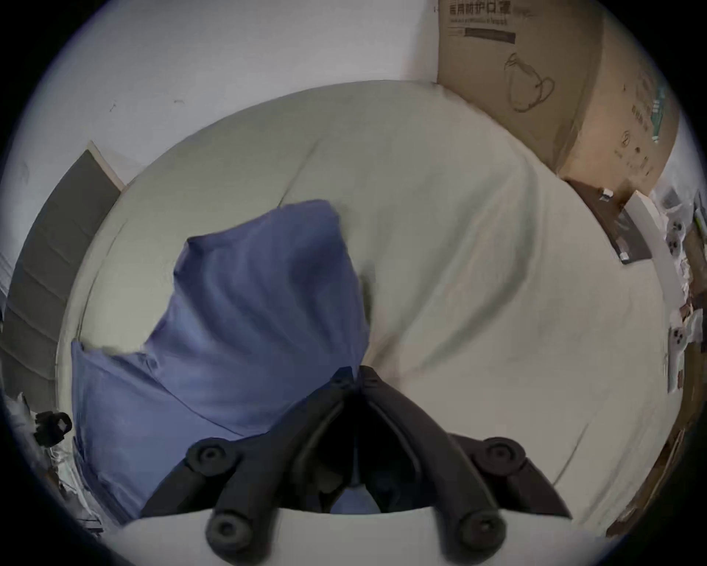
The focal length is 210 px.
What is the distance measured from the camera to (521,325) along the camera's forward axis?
11.0 centimetres

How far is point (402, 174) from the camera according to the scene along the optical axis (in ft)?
0.616

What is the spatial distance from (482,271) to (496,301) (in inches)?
0.94

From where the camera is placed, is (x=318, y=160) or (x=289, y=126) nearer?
(x=318, y=160)

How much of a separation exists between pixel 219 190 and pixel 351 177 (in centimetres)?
17.9

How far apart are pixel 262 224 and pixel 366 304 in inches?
4.67

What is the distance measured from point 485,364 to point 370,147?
252mm

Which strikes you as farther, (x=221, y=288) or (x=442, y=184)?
(x=442, y=184)

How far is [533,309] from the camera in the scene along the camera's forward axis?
11.3 cm

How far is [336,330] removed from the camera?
0.134 meters

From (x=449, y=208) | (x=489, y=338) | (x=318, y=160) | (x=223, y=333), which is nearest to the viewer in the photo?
(x=489, y=338)

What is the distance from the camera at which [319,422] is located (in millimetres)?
63

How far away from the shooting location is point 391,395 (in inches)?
3.00

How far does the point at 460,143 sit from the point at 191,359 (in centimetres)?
38.8

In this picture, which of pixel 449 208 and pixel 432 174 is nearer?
pixel 449 208

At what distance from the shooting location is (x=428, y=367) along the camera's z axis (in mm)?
108

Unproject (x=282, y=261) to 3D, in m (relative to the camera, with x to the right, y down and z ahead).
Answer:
(-0.056, -0.017, 0.157)

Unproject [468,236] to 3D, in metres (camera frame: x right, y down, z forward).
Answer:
(0.090, -0.037, 0.146)

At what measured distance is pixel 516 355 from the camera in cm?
10.2

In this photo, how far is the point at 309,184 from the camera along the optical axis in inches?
7.69

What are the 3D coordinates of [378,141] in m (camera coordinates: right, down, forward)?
(0.032, -0.181, 0.228)

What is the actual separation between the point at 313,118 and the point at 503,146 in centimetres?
32.6

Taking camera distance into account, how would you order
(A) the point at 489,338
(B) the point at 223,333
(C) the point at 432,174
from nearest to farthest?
(A) the point at 489,338
(B) the point at 223,333
(C) the point at 432,174
